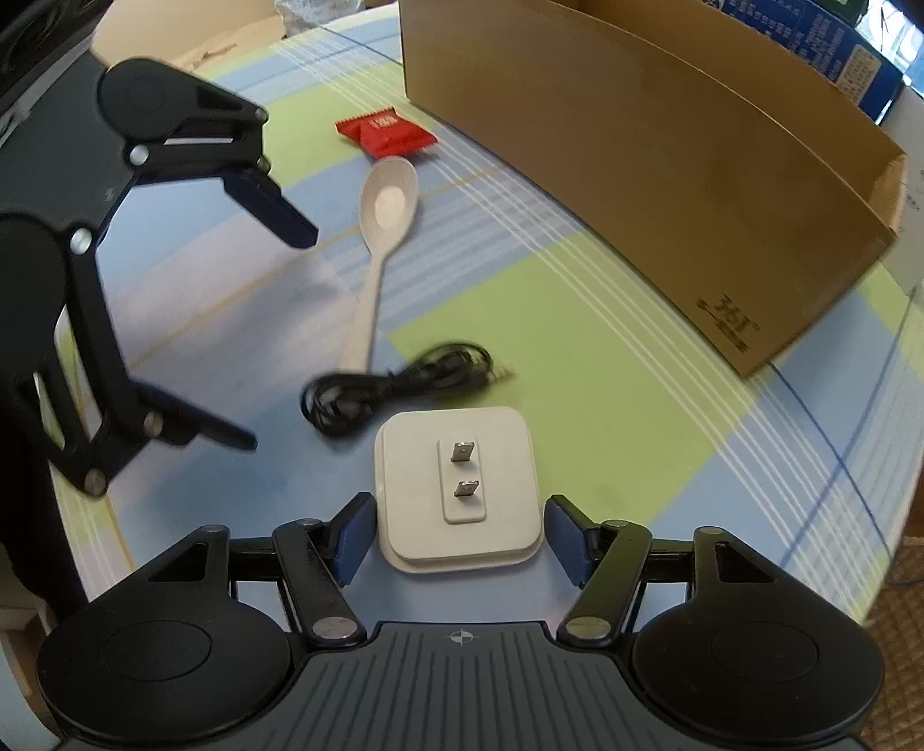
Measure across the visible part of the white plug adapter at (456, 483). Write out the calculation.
Physical span ≈ 5.4 cm
Opposite edges: (452, 409), (462, 570)
Apparent span = sqrt((462 - 452)^2 + (570 - 409)^2) = 161 px
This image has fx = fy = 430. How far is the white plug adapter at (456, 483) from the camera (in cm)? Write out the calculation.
Distance = focal length * physical span / apparent span = 430 * 5.4 / 161 = 14.4 cm
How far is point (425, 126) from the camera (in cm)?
28.0
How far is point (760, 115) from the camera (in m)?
0.107
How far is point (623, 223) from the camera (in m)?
0.213
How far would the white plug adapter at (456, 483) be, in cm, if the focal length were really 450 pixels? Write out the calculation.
Distance = focal length * physical span / apparent span = 450 * 5.4 / 161 = 15.1 cm
